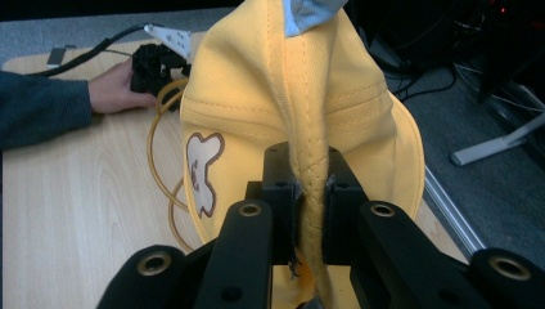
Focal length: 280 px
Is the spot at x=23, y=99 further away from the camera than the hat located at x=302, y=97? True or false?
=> true
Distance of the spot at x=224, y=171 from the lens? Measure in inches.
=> 5.3 inches
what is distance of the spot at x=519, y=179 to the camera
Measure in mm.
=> 1349 millimetres
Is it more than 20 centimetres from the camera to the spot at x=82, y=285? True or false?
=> true
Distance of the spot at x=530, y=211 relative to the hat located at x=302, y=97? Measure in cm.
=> 167.9 centimetres
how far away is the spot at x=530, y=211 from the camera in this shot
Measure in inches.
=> 49.6 inches
